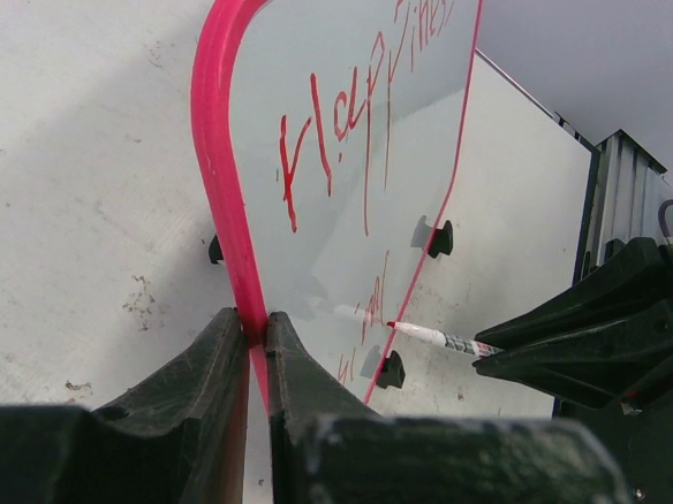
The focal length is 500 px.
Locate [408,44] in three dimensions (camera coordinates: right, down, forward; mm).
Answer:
(29, -87, 216)

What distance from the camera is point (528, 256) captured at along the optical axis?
1.781 ft

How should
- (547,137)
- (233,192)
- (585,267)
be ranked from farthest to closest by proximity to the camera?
(547,137) > (585,267) > (233,192)

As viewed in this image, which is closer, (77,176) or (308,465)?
(308,465)

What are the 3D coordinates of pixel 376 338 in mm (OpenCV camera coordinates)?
(23, 53, 309)

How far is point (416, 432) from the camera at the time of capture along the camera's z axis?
3.4 cm

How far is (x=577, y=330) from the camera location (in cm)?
31.4

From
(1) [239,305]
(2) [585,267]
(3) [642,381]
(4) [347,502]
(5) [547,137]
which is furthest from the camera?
(5) [547,137]

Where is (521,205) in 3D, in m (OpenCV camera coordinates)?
(0.199, -0.051, 0.574)

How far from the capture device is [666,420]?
0.542m

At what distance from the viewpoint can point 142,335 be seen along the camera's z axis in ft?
0.987

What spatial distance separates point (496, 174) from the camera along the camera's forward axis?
573 millimetres

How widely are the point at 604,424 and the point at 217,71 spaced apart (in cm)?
52.0

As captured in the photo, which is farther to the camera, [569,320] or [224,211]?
[569,320]

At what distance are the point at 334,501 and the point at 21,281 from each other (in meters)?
0.308

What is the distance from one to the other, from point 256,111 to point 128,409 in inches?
2.72

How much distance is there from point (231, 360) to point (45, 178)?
0.901ft

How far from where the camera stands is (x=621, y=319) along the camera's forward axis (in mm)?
319

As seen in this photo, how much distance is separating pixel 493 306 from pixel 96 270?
35.1 centimetres

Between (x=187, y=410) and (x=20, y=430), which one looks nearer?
(x=20, y=430)

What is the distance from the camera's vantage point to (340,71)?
15.3cm

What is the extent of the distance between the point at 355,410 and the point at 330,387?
1.1 cm

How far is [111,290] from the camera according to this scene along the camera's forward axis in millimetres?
301
